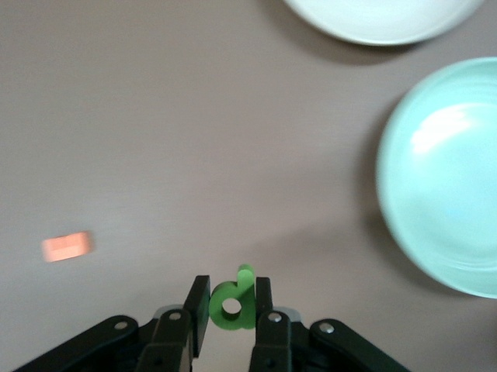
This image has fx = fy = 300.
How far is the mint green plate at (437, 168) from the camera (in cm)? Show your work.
Actual size ≈ 16.7 cm
Edge pixels: (436, 72), (436, 279)
Size in the image = 279 - 72 = 207 px
Depth = focal length * actual size / size in the image = 300 * 16.7 / 207 = 24.2 cm
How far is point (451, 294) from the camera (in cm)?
26.8
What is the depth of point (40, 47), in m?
0.272
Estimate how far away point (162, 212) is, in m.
0.267
